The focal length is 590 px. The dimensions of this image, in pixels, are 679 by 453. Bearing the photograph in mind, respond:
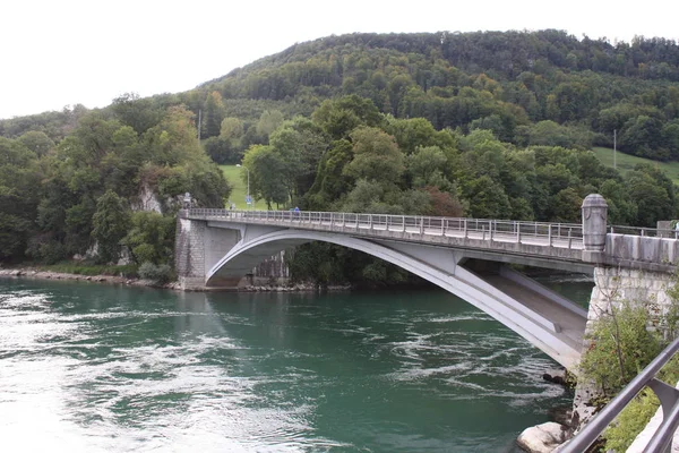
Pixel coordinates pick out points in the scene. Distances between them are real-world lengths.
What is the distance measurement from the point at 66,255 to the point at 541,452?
4894 cm

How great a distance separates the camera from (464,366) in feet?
71.3

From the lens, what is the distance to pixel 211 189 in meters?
54.4

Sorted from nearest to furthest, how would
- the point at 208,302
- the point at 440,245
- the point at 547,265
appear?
1. the point at 547,265
2. the point at 440,245
3. the point at 208,302

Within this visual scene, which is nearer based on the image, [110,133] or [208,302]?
[208,302]

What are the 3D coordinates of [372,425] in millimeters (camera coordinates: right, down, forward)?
(920, 5476, 16297)

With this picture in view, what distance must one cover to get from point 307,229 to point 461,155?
2906 centimetres

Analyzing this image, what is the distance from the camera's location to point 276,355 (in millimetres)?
24594

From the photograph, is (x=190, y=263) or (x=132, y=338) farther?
(x=190, y=263)

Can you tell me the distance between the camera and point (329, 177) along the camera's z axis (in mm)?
47719

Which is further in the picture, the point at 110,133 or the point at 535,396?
the point at 110,133

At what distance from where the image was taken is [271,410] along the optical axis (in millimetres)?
17531

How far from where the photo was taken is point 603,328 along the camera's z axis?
505 inches

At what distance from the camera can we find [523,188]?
191 ft

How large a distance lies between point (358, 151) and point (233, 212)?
35.8 ft

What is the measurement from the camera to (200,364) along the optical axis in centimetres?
2277

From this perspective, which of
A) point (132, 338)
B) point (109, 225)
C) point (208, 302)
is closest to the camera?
point (132, 338)

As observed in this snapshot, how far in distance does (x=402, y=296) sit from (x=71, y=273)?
28104mm

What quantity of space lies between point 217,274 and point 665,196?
2142 inches

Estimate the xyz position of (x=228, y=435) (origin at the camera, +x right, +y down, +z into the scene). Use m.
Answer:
(-2.95, 5.53, 15.64)

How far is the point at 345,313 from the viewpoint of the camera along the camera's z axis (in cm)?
3475

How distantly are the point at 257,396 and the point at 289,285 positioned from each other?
1026 inches

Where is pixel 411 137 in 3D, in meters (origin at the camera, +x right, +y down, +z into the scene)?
(6.73, -8.32, 55.34)
